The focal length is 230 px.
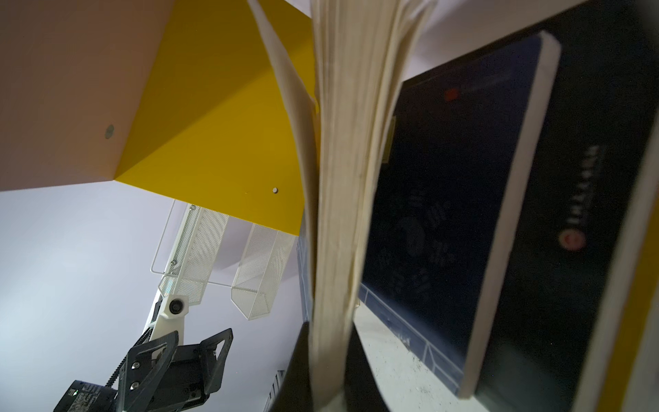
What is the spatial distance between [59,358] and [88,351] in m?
0.054

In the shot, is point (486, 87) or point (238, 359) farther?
point (238, 359)

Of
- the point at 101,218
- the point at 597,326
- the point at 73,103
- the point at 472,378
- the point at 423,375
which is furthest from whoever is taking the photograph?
the point at 101,218

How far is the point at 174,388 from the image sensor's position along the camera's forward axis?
0.291 m

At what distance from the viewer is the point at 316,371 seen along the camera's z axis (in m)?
0.065

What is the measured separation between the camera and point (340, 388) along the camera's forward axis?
0.214ft

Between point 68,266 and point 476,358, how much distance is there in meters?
0.812

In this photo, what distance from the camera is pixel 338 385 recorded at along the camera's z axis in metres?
0.065

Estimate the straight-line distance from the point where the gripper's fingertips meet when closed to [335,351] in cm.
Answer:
3.2

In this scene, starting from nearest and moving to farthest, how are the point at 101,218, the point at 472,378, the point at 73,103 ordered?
1. the point at 472,378
2. the point at 73,103
3. the point at 101,218

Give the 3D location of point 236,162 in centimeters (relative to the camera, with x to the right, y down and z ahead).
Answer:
(-8.6, -3.3, 22.3)

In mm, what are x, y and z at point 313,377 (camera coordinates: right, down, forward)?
(-3, 47, 65)

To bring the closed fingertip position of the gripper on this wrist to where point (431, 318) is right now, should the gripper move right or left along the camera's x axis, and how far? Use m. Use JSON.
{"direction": "right", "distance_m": 0.047}

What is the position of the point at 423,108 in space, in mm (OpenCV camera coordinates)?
(55, -48, 130)

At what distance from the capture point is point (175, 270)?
0.553 metres

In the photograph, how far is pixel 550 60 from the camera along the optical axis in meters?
0.085

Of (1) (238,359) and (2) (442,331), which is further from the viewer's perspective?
(1) (238,359)

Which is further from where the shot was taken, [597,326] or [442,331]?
[442,331]

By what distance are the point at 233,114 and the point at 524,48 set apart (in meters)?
0.209

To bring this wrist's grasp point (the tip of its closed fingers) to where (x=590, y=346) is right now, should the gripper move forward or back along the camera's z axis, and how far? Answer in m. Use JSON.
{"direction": "back", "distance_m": 0.029}

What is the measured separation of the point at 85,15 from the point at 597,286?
23.0 centimetres

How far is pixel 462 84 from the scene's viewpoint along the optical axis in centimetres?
11.0

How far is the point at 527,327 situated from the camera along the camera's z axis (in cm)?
7.8

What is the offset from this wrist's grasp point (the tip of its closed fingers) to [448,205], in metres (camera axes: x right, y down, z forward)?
(0.056, -0.048, 0.010)

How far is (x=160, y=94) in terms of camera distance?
0.195 m

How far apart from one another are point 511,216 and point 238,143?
0.212 m

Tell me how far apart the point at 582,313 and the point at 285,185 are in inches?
8.38
